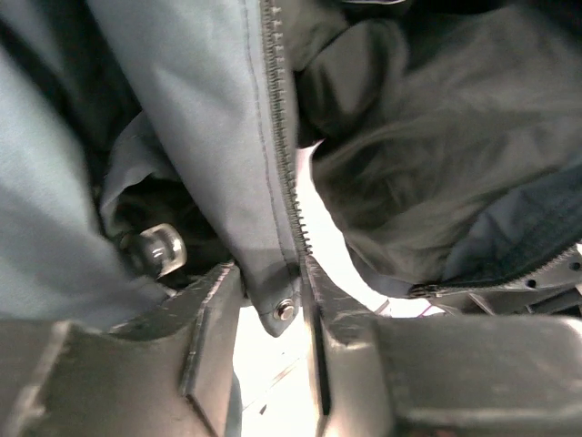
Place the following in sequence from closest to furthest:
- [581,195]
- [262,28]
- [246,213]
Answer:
[262,28] < [246,213] < [581,195]

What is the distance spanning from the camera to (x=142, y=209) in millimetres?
160

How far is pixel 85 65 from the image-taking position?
132 mm

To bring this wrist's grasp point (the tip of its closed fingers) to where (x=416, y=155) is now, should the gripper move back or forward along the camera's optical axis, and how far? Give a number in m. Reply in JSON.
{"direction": "forward", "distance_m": 0.082}

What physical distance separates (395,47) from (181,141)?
16.4 cm

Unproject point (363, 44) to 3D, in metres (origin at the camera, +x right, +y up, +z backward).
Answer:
(0.050, 0.112, -0.224)

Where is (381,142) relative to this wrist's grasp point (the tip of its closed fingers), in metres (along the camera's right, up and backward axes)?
(0.070, 0.070, -0.088)

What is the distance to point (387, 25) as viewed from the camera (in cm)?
22.0

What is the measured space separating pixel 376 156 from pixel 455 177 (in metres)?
0.05

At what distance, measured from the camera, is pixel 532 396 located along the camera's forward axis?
0.099ft

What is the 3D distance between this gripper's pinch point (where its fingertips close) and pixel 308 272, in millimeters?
33

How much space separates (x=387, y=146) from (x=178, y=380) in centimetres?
21.1

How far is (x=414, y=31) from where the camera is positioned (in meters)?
0.22

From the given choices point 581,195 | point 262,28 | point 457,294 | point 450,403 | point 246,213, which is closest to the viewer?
point 450,403

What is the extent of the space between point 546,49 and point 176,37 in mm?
208

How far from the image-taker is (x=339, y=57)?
22.6 centimetres

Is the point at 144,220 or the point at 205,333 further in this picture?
the point at 144,220

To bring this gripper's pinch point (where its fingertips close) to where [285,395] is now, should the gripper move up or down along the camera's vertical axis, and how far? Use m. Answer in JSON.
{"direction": "down", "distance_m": 0.147}

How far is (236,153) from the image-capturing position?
0.12 meters

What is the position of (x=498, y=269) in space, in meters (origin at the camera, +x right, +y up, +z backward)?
(0.148, -0.033, -0.244)

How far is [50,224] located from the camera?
0.12 m

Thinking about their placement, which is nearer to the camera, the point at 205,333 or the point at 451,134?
the point at 205,333

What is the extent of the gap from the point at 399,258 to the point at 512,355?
22.3 centimetres

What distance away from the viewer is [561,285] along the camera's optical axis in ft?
0.86

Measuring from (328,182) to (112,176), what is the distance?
6.71 inches

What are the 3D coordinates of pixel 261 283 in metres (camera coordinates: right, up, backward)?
(-0.009, -0.025, -0.147)

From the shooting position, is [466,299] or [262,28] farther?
[466,299]
